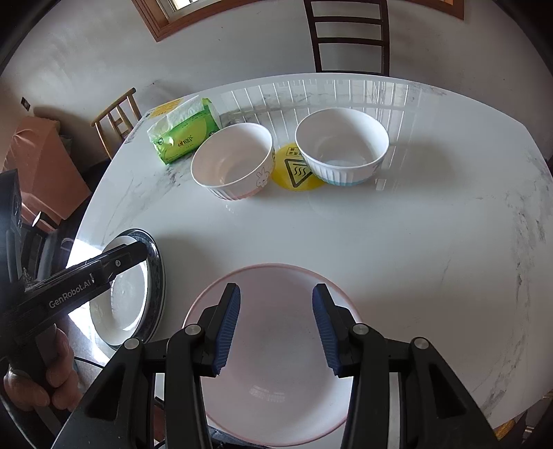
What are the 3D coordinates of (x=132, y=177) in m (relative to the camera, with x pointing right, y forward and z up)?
(-0.338, 0.406, 0.134)

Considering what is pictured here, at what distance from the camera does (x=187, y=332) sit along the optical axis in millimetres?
75

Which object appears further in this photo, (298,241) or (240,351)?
(298,241)

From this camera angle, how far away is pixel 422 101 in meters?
0.303

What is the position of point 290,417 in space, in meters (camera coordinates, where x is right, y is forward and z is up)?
(0.015, 0.147, -0.174)

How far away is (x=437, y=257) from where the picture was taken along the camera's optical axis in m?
0.198

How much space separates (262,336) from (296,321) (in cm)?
3.9

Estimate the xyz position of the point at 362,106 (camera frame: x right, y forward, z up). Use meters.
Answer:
(0.163, 0.323, 0.240)

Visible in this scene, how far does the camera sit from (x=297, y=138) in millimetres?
235

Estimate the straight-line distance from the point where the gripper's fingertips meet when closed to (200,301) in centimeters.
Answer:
7.4

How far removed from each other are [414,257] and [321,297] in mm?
173

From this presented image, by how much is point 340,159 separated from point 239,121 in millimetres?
228

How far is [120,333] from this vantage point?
232mm

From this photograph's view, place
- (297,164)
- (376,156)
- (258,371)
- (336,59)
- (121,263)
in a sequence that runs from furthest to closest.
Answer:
(336,59) → (297,164) → (376,156) → (258,371) → (121,263)

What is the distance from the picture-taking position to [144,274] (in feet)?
0.862

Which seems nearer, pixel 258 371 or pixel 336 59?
pixel 258 371

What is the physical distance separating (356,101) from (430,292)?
355 millimetres

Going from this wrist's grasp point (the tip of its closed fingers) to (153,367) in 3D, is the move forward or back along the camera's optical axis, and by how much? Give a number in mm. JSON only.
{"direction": "back", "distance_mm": 67}

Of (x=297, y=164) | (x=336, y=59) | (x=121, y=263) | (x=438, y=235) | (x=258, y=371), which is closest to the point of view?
(x=121, y=263)

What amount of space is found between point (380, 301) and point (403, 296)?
0.028 m

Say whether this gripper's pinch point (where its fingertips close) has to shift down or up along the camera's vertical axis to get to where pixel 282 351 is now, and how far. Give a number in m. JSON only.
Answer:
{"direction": "down", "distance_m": 0.082}

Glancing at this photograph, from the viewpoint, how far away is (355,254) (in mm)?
227

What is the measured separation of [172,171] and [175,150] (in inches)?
1.68

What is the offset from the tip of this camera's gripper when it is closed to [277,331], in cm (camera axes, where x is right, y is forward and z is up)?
(0.1, 6.8, -6.0)

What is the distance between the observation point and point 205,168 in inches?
11.00

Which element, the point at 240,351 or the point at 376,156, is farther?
the point at 376,156

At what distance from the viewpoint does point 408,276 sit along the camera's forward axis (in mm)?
201
